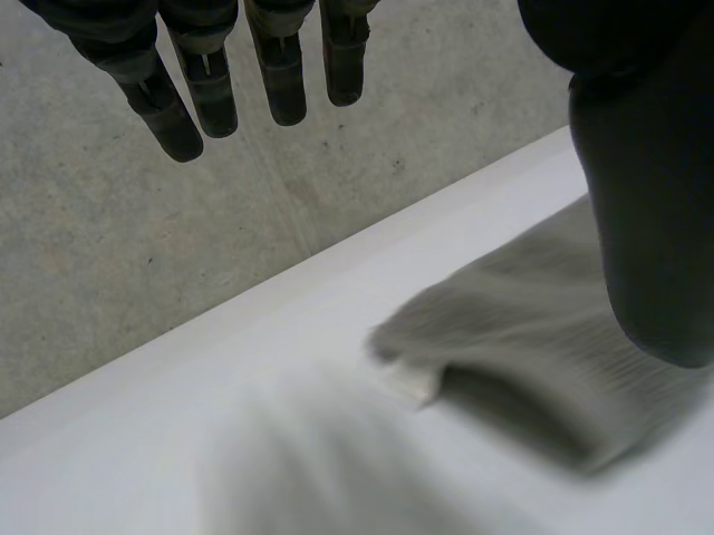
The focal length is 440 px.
distance camera the spot at (40, 407)
A rough figure will do. Use a full sentence. The camera sees the spot at (40, 407) at a depth of 21 inches.
Could you check if the spot at (46, 402) is closer to the camera than 10 inches? True or false? false
dist the spot at (537, 61) to the spot at (517, 93)? A rough figure will do. Use a full sentence. The segment joining the spot at (537, 61) and the spot at (517, 93) has a length of 3 inches.
What is the distance between the spot at (462, 123) and the spot at (79, 130), measured point to point? A rough figure will do. Use a full sentence. The actual distance between the spot at (462, 123) and the spot at (79, 130) is close to 24 inches.
Does the spot at (537, 61) appear closer to the camera than the spot at (243, 275) in this picture? True or false? false
Which of the spot at (79, 130) and the spot at (462, 123) is at the greater distance from the camera? Use a full sentence. Out of the spot at (79, 130) and the spot at (462, 123), the one further from the camera is the spot at (462, 123).
Report the depth value at the spot at (517, 93). A rough figure will do. Use a full sentence. From the lens, the spot at (517, 93) is about 34 inches away.
